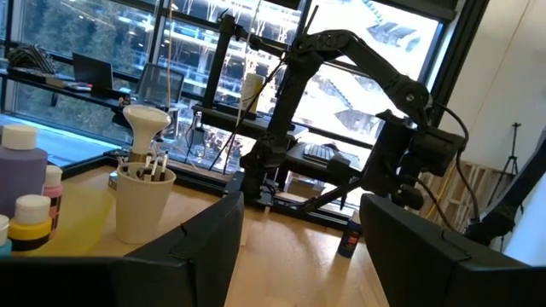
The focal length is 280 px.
How far across, left or right, is the cup at pixel (141, 195) from the jaws? -> left by 203 mm
Is the gripper going to be short of the cup at pixel (141, 195) even after moving 200 mm in the direction it points? -> yep
